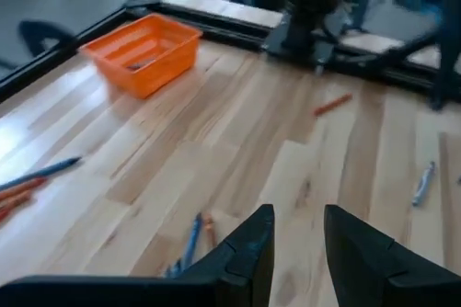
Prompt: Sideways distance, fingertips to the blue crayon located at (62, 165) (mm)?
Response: left: 274

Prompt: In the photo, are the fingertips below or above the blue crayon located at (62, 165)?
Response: below

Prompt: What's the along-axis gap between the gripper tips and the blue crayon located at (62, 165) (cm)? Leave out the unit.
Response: 24.6

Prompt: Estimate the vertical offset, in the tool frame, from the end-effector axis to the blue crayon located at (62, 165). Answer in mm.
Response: down: 67

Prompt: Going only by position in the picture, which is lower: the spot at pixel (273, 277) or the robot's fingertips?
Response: the spot at pixel (273, 277)

